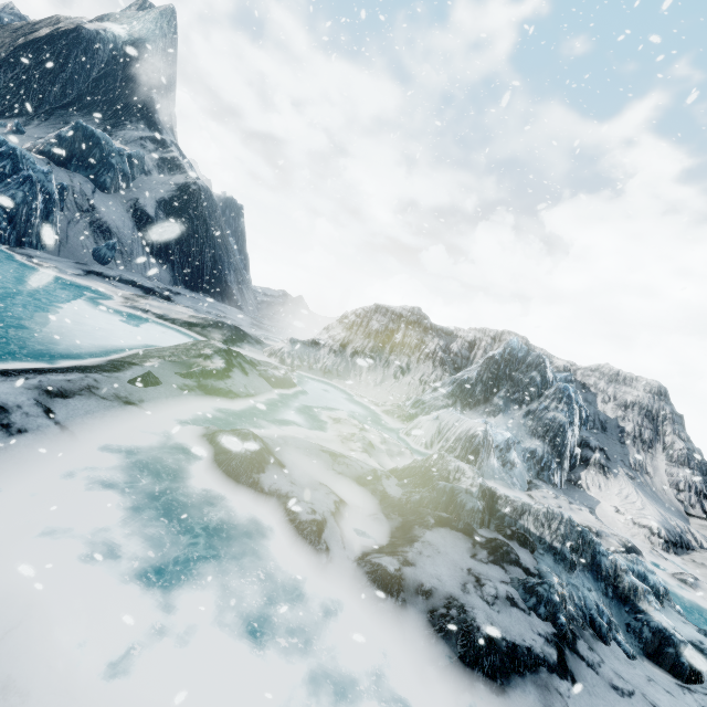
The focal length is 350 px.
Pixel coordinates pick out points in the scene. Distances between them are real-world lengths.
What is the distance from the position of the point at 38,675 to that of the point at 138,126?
50.0 m

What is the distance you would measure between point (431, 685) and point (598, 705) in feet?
6.28

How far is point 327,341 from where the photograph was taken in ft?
63.1

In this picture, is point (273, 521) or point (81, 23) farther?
point (81, 23)

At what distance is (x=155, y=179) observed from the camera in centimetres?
3466

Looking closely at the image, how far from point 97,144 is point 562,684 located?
4018 cm

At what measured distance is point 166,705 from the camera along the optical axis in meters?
2.66

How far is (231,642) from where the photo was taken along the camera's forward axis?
335 centimetres

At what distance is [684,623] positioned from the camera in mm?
5988

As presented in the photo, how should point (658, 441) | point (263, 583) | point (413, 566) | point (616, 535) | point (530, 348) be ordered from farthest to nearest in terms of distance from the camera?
point (530, 348) → point (658, 441) → point (616, 535) → point (413, 566) → point (263, 583)

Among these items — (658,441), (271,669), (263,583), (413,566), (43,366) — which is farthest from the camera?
(658,441)

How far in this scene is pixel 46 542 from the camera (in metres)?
3.52

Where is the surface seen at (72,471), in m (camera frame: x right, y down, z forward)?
(-3.65, 1.53, 4.59)

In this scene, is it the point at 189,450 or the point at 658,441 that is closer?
the point at 189,450

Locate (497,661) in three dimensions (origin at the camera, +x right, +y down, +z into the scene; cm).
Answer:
(153, 327, 375)

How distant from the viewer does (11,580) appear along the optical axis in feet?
10.0

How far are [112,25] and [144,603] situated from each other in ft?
218

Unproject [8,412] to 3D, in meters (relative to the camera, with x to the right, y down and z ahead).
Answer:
(-4.63, 0.79, 4.75)

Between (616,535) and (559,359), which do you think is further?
(559,359)

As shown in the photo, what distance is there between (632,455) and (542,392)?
4202 millimetres

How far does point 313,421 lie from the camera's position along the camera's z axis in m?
10.5

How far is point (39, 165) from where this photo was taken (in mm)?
23906

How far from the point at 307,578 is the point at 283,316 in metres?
42.5
